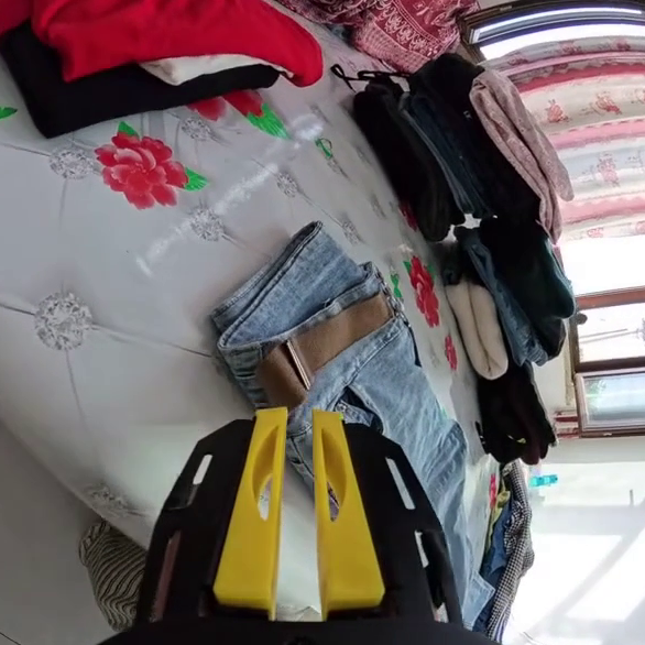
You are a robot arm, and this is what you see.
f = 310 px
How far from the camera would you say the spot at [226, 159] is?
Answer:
Roughly 0.276 meters.
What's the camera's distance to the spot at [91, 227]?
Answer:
Roughly 0.162 meters.
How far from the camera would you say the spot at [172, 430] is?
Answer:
Roughly 0.169 meters.
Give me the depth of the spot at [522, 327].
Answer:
Roughly 0.640 meters.
